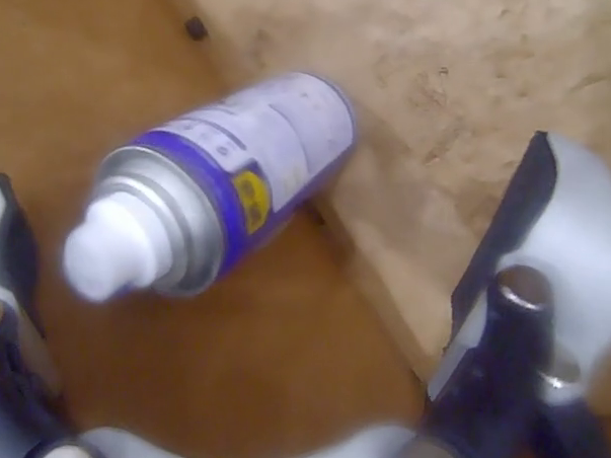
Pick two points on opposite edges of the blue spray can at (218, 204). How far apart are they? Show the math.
Actual span ≈ 4.1 cm
Opposite edges: (158, 127), (253, 249)
Span in the image = √((253 − 158)² + (249 − 127)²) = 155 px
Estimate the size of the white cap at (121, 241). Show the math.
Actual span ≈ 2.5 cm
Opposite edges: (63, 261), (165, 228)
Span in the image = √((165 − 63)² + (261 − 228)²) = 107 px
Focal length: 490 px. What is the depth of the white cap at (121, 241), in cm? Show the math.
Distance = focal length × actual span / span in the image = 490 × 2.5 / 107 = 11.4 cm
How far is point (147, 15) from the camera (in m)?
0.20
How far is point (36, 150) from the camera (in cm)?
14.1
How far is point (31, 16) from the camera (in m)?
0.16
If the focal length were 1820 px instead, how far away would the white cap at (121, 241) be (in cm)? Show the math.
Distance = focal length × actual span / span in the image = 1820 × 2.5 / 107 = 42.5 cm
